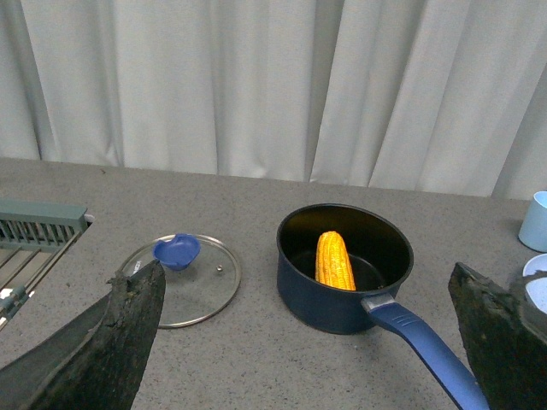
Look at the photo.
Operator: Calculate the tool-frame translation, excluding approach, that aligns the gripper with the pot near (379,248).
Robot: right by 142 millimetres, down by 223 millimetres
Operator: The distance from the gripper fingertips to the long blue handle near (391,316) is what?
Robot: 273 millimetres
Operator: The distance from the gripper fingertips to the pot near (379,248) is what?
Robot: 411 millimetres
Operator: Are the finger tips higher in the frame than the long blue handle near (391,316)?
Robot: yes
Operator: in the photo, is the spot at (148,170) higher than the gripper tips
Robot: yes
